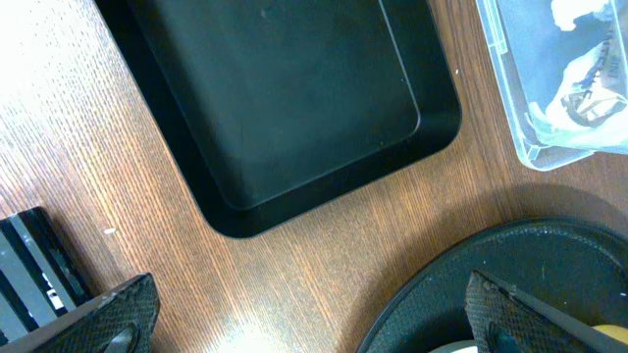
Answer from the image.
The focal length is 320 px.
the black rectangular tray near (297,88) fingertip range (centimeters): 17.4
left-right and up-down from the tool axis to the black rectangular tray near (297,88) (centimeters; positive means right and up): -1.3, 2.7
